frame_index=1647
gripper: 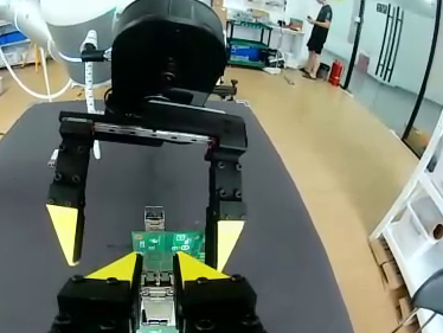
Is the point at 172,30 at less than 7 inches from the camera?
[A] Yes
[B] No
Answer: [A] Yes
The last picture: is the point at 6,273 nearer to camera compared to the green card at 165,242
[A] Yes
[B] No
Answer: [B] No
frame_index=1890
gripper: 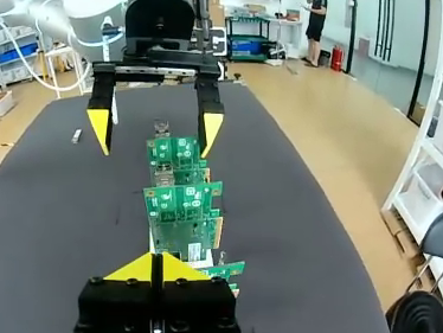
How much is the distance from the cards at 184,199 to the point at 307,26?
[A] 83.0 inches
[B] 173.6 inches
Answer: [B] 173.6 inches
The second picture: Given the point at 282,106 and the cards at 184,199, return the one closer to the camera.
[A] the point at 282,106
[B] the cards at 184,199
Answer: [B] the cards at 184,199
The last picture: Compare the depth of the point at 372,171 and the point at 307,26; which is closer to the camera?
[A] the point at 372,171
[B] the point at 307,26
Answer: [A] the point at 372,171
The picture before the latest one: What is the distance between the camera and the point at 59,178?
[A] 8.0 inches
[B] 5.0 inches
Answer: [B] 5.0 inches
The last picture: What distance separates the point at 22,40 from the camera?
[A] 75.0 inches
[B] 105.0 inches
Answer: [B] 105.0 inches
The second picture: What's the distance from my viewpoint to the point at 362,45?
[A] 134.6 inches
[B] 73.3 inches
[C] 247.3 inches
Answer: [A] 134.6 inches
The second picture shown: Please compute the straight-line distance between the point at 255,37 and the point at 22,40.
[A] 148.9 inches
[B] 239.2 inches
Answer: [A] 148.9 inches
